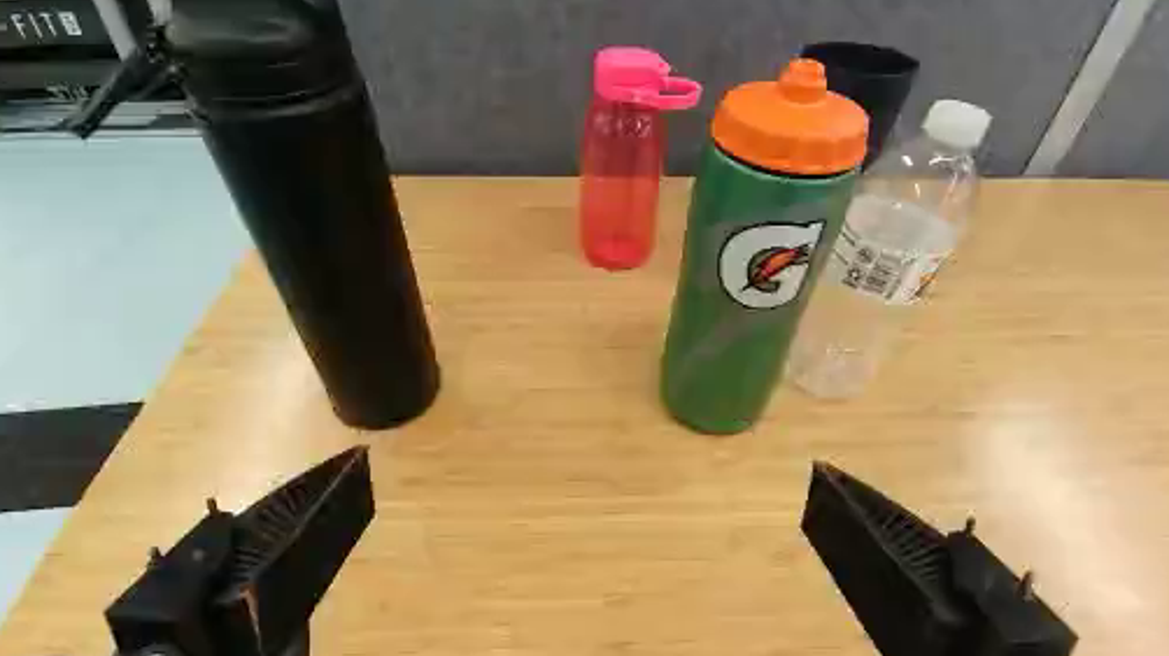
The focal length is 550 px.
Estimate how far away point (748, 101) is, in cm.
24.6
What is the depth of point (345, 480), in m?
0.162
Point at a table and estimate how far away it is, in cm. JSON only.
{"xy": [590, 647], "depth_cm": 26.0}
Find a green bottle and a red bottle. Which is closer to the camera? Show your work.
Green bottle: at (737, 324), depth ≈ 29.8 cm
Red bottle: at (620, 187), depth ≈ 44.4 cm
Depths: 29.8 < 44.4
Closer to the camera: green bottle
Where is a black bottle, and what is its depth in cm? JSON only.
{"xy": [315, 210], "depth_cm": 24.1}
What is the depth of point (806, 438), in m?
0.358
